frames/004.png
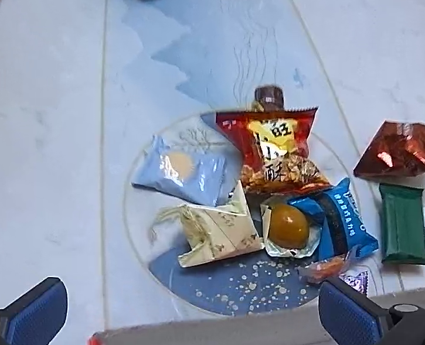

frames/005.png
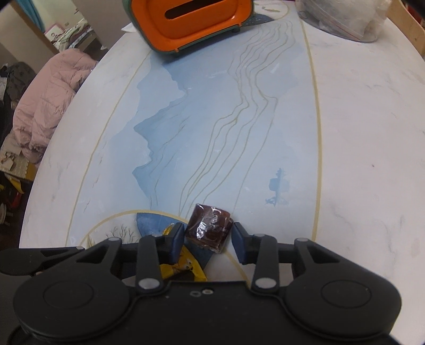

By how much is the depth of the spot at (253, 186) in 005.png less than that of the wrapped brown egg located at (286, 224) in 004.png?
23 centimeters

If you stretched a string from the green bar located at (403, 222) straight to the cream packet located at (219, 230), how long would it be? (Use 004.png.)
About 19 centimeters

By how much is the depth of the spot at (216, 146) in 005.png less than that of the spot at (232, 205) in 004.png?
19 centimeters

